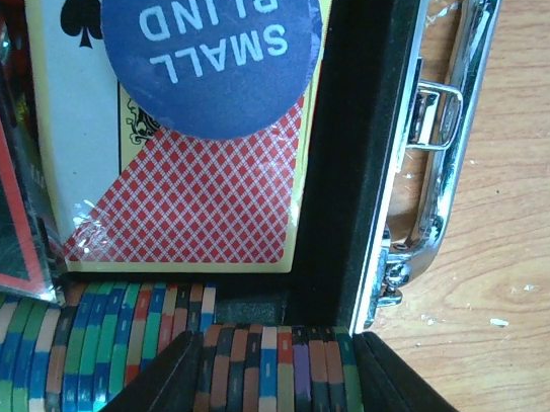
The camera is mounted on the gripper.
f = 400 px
* **the spot at (379,30) z distance from camera (centimetres):** 10.2
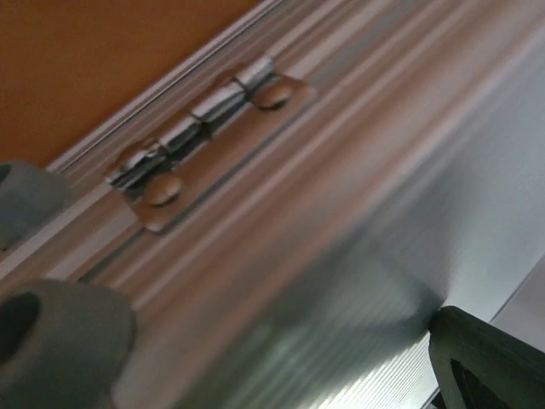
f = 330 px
* **the spot at (154,43) z distance from camera (centimetres):** 7.1
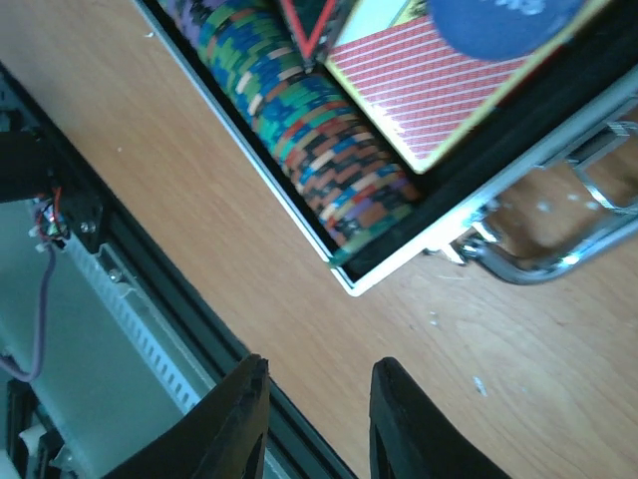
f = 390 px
* **the spot at (115,358) z distance from camera (centimetres):** 41.3
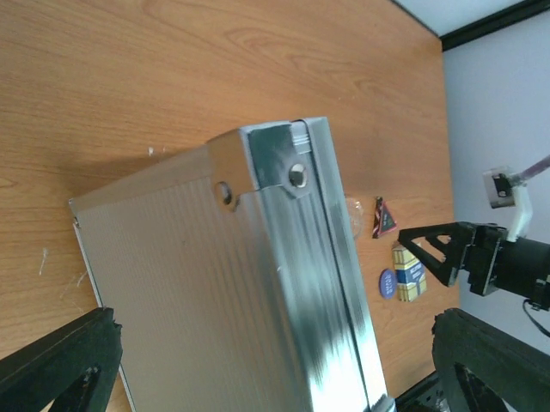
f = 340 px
* **the spot at (34,293) z distance from camera (centimetres):** 24.1
